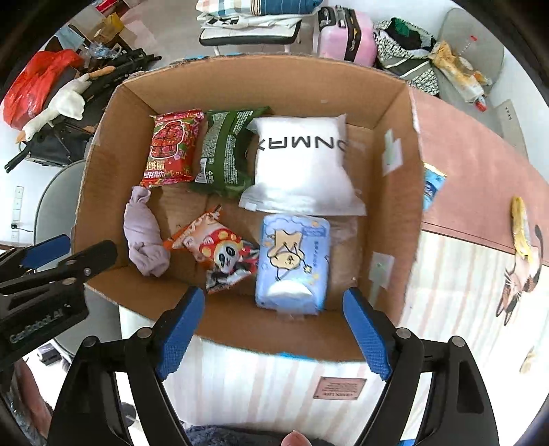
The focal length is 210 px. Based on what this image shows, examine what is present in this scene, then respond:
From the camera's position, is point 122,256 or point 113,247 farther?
point 122,256

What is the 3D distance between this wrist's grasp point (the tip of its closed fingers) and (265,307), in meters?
0.087

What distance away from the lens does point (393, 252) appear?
0.533ft

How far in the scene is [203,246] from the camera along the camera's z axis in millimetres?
206

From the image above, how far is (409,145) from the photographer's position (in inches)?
5.69

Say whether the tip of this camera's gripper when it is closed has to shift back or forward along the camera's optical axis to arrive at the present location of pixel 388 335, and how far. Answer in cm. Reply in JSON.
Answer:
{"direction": "back", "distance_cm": 6.2}

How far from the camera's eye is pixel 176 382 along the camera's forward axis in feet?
0.884

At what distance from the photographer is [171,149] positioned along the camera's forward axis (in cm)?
22.3

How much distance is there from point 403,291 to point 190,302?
0.476ft

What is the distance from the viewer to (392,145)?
0.180m

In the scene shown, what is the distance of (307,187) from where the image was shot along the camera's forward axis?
0.191 metres

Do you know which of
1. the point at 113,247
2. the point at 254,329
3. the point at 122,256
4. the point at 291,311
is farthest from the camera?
the point at 122,256

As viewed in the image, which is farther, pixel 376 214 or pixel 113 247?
pixel 376 214

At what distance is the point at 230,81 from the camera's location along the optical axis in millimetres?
186

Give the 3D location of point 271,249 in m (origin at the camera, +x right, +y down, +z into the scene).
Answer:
(-0.001, 0.017, 0.206)

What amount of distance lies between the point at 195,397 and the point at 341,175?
403mm

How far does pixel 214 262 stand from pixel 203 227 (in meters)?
0.040

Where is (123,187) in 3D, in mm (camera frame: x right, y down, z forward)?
(-206, -62, 234)

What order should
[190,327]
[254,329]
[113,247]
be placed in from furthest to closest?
[254,329] → [113,247] → [190,327]

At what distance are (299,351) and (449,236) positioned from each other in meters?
0.266

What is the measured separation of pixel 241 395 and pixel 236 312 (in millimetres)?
187

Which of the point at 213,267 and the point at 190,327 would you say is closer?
the point at 190,327

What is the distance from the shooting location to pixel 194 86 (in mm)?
195

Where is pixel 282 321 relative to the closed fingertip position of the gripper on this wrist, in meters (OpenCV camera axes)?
(0.008, 0.049, 0.060)

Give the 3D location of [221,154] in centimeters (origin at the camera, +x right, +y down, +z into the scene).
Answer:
(-5.4, -8.3, 20.9)

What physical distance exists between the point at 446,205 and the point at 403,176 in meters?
0.151

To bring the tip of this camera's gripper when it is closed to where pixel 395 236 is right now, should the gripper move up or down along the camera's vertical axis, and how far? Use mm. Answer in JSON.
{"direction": "up", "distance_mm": 33}
